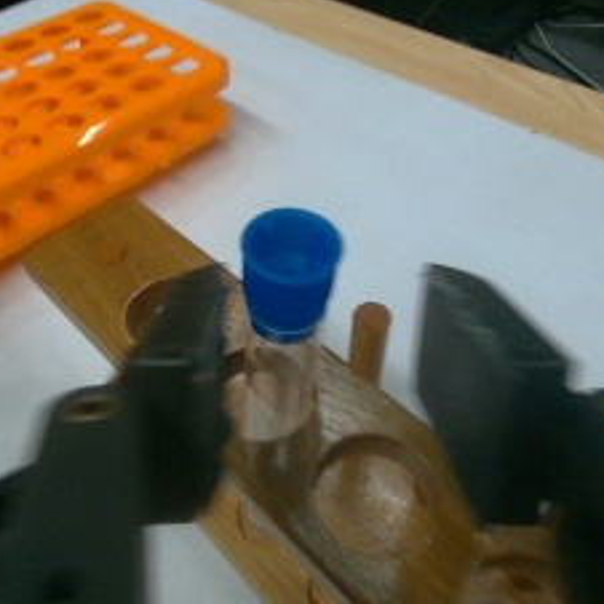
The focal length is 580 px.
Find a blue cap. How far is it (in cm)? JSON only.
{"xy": [289, 241], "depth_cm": 8.2}
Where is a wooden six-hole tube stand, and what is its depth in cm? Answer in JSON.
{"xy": [340, 522], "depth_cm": 10.2}
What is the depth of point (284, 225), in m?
0.081
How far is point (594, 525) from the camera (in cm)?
6.1
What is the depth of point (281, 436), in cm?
11.2
